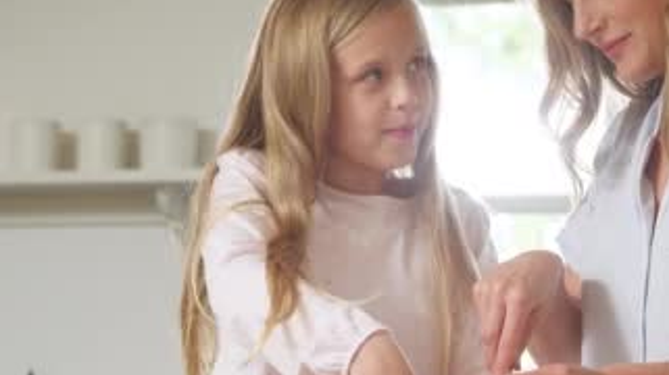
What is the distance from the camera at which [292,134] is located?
2.20 meters

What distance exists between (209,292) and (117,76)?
2.06 meters

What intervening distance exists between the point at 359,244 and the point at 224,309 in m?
0.27

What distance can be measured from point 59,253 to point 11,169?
224mm

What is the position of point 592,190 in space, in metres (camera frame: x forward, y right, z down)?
(2.04, 0.29, 0.00)

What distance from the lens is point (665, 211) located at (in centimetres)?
190

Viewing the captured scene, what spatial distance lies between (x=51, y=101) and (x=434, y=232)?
6.69ft

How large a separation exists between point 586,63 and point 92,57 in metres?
2.20

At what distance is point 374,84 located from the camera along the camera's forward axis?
2236mm

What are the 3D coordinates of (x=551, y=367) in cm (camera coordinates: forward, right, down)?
(149, 18, 15)

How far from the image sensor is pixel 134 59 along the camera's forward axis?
4091 millimetres

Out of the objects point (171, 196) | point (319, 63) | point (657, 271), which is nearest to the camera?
point (657, 271)

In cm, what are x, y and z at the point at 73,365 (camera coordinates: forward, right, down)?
(406, -57, 39)

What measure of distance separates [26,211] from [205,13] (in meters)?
0.61

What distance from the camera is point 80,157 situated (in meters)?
4.01

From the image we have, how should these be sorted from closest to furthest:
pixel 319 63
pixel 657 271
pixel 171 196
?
pixel 657 271
pixel 319 63
pixel 171 196

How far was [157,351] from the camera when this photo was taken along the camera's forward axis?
3989mm

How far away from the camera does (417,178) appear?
2340 millimetres

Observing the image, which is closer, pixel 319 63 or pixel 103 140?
pixel 319 63

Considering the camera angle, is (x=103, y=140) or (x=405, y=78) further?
(x=103, y=140)

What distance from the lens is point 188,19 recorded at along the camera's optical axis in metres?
4.06

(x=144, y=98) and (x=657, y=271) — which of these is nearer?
(x=657, y=271)

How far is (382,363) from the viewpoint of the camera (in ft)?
5.84
